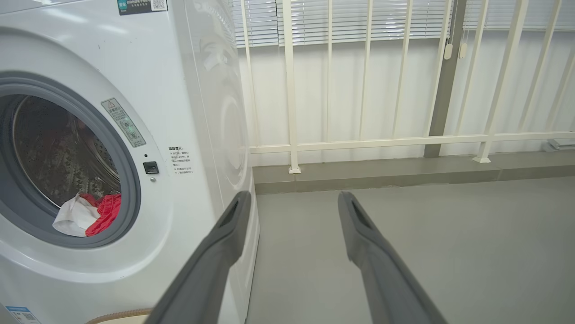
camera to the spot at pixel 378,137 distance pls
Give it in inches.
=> 49.2 in.
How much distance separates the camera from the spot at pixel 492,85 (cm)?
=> 111.1 cm.
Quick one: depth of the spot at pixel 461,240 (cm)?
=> 76.3 cm.
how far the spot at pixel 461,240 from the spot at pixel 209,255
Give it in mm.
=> 978 mm.
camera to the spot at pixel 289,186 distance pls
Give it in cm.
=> 115.4 cm.
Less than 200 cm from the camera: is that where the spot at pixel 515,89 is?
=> Yes.
